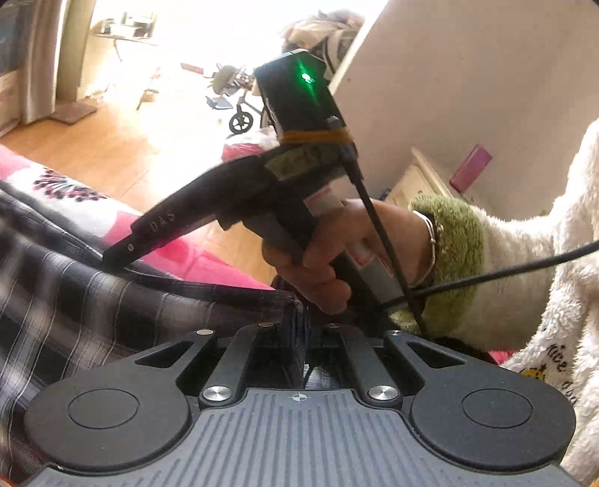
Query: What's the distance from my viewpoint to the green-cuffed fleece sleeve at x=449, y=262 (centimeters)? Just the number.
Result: 21.7
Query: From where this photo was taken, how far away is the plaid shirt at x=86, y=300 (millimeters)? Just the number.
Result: 196
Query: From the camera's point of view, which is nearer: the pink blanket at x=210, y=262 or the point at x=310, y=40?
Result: pink blanket at x=210, y=262
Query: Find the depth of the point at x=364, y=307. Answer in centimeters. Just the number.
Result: 21.3
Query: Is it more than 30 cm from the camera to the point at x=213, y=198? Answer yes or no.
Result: No.
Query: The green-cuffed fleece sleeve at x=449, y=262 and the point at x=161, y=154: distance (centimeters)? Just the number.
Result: 145.5
